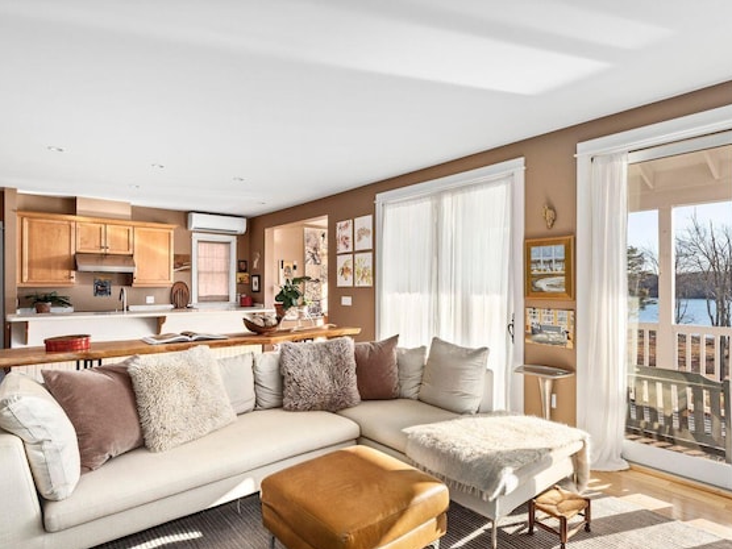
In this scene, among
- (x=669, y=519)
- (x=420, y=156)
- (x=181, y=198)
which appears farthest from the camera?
(x=181, y=198)

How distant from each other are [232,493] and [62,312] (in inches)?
199

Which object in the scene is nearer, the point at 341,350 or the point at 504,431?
the point at 504,431

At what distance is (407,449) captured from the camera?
256 cm

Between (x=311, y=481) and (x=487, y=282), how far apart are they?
8.62ft

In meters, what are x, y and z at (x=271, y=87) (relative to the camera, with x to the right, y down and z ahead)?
(-0.59, -1.17, 2.73)

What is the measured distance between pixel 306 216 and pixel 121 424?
15.3ft

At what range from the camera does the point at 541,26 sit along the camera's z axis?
6.93 feet

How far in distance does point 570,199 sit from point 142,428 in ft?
11.0

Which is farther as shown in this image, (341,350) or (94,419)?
(341,350)

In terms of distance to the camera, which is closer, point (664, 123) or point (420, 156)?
point (664, 123)

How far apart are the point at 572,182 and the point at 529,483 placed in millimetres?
2293

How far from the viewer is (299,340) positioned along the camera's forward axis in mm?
4175

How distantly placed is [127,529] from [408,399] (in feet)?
6.74

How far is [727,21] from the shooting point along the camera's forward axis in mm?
2083

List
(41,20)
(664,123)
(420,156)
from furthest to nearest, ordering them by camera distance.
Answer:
1. (420,156)
2. (664,123)
3. (41,20)

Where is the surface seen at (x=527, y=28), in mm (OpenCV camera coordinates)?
(770, -1179, 2120)

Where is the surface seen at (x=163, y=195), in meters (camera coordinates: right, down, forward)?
(-2.86, -1.11, 6.12)

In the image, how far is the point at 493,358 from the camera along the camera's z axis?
401cm

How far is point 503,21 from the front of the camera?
206 cm

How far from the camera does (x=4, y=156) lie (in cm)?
412

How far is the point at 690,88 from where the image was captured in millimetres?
2838

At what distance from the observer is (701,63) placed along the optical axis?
8.19ft
